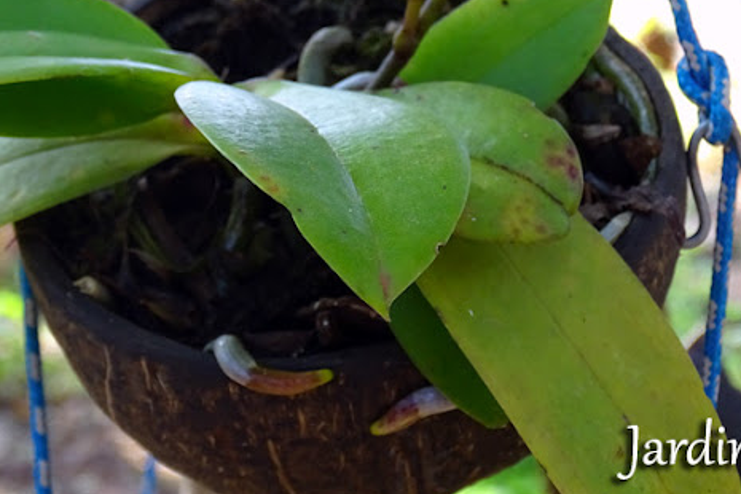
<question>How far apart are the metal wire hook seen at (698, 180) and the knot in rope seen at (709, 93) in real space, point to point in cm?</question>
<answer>1.7</answer>
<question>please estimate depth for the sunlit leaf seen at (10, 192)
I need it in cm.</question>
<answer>27.1</answer>
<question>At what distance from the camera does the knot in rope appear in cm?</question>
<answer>26.9</answer>
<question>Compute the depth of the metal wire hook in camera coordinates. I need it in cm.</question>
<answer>27.3</answer>
